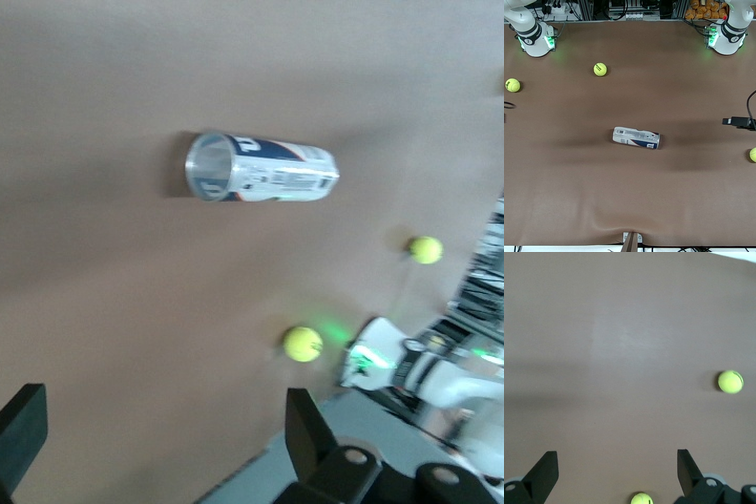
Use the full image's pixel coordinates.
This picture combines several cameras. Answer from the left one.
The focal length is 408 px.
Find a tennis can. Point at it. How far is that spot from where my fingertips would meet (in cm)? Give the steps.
Where the fingertips would meet: at (166, 410), depth ~ 16.4 cm
Tennis can: at (259, 168), depth ~ 45.1 cm
Forward = object depth - fingertip depth = 45.1 - 16.4 = 28.7 cm
Right of the fingertips ~ 8.5 cm
Down from the fingertips ~ -16.0 cm
Total distance = sqrt(forward**2 + right**2 + down**2) = sqrt(28.7**2 + 8.5**2 + (-16.0)**2) = 33.9 cm
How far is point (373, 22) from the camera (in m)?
0.575
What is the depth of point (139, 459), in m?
0.662
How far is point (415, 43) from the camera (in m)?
0.664
